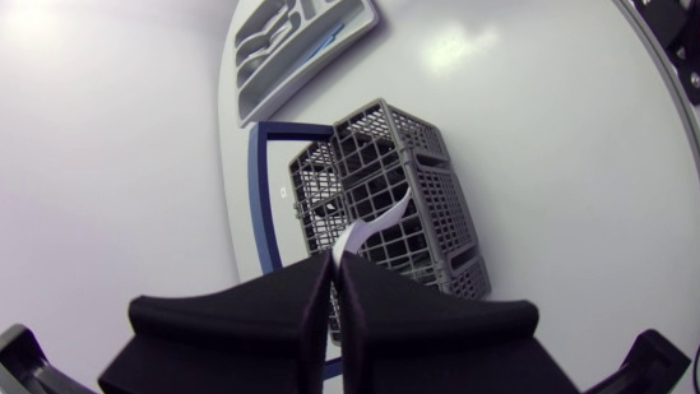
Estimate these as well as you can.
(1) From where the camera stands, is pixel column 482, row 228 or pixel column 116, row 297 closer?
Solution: pixel column 482, row 228
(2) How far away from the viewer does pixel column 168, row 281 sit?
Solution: approx. 55.4 cm
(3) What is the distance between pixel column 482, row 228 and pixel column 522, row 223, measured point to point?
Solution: approx. 4.7 cm
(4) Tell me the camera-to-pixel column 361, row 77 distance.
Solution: approx. 41.3 cm
